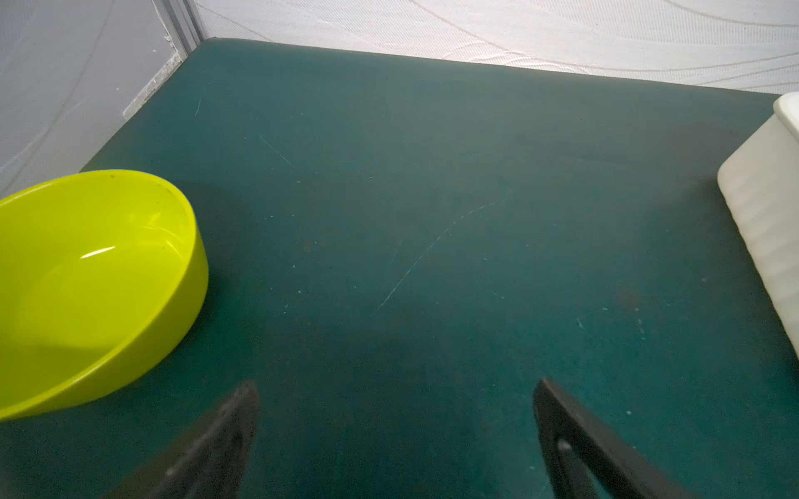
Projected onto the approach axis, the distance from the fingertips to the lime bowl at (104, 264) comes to 0.089 m.
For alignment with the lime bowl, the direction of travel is left.
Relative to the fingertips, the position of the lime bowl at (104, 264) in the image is higher.
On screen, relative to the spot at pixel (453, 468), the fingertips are higher.
